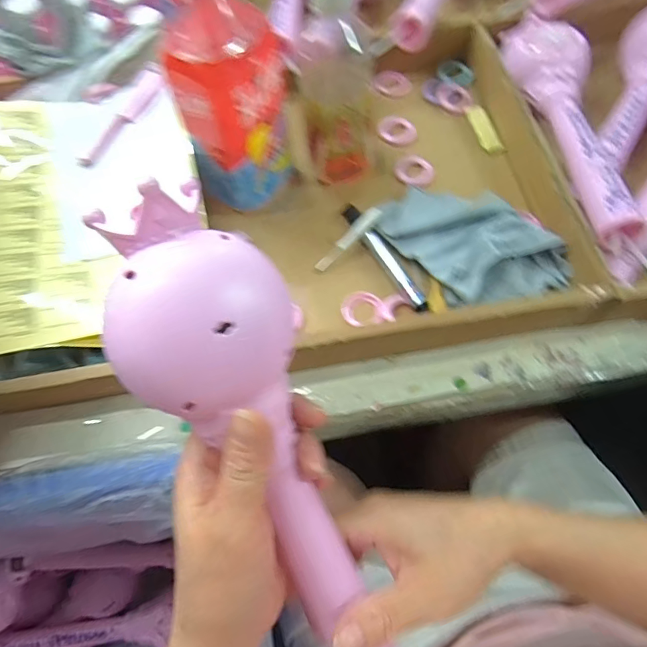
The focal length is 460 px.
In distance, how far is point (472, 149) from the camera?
510 mm

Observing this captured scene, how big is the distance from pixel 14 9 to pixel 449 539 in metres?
0.69

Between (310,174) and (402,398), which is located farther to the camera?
(310,174)

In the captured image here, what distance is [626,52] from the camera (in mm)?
509

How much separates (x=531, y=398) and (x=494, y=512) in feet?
0.53

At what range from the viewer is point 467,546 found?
25.5cm

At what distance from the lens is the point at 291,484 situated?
0.761 feet

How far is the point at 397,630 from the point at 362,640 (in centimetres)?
1.9

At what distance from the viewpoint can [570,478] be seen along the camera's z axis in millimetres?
497

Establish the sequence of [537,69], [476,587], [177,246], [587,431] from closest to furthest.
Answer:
[177,246] < [476,587] < [537,69] < [587,431]

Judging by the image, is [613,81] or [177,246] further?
[613,81]

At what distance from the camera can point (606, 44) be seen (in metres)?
0.59

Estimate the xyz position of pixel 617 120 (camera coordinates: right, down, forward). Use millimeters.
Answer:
(298, -206, 466)

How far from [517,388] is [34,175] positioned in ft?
1.66

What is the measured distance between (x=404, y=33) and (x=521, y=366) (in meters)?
0.36

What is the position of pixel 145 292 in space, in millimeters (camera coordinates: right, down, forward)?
(-75, -13, 194)

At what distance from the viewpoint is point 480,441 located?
0.56m

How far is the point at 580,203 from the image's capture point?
412mm

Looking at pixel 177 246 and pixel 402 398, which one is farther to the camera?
pixel 402 398

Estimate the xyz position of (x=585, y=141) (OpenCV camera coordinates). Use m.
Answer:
(0.241, -0.168, 0.425)

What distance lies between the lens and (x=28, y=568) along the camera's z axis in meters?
0.59

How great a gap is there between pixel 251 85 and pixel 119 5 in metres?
0.29

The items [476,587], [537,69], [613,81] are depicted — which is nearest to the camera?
[476,587]
